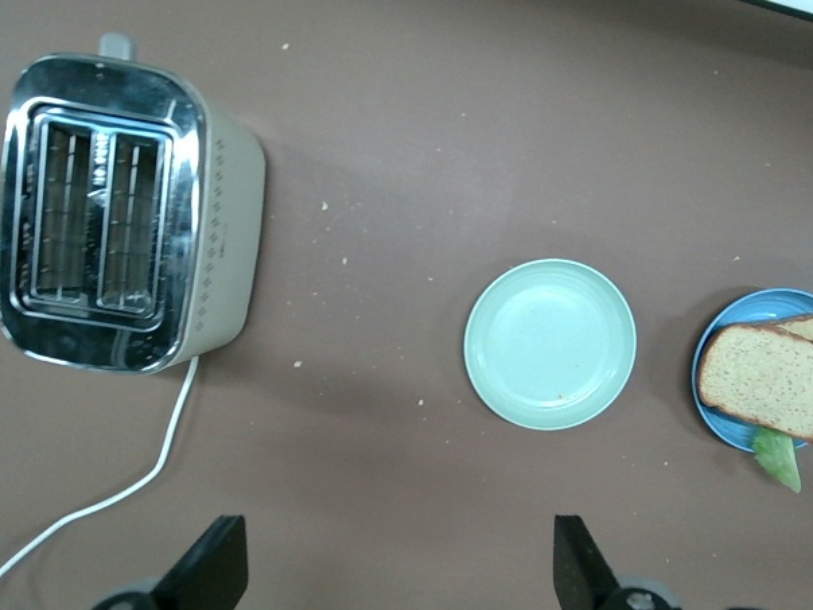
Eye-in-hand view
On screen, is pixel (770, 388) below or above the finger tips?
above
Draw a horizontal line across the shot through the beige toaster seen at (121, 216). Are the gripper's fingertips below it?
yes
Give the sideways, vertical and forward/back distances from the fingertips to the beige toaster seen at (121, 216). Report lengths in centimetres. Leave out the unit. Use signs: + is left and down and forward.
24.6, -13.1, 27.0
